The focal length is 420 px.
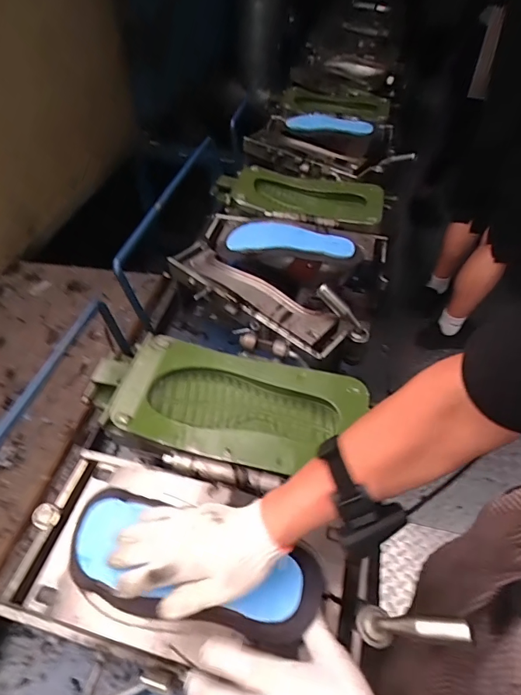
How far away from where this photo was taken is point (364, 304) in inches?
41.45

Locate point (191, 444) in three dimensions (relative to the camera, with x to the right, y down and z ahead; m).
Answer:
(-0.092, 0.129, 0.559)

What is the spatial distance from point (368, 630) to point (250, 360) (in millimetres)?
370

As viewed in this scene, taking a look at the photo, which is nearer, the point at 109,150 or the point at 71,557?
the point at 71,557

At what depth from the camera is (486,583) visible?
0.444m

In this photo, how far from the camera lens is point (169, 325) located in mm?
922

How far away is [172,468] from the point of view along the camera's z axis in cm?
52.9

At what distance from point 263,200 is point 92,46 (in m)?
0.713

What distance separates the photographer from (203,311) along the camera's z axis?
94.4 centimetres

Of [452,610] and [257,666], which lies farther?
[452,610]

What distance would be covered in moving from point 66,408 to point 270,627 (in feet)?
1.767

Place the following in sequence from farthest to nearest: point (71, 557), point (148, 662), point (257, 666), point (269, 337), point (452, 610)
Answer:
point (269, 337) > point (452, 610) > point (71, 557) > point (148, 662) > point (257, 666)

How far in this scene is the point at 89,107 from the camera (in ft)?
4.349

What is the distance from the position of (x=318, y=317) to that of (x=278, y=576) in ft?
1.391

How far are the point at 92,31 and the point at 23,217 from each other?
54.4 centimetres

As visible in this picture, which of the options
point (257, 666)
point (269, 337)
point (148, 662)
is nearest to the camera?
point (257, 666)

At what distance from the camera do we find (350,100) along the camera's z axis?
1487mm

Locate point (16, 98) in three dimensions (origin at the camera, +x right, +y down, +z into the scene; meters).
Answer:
(-0.648, -0.661, 1.116)

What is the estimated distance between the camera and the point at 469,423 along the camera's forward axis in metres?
0.349

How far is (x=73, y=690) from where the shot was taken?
20.20 inches

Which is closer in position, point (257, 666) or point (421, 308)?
point (257, 666)

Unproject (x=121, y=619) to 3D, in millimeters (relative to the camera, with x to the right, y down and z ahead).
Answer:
(-139, 273, 421)

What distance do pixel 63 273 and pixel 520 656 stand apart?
3.506 ft
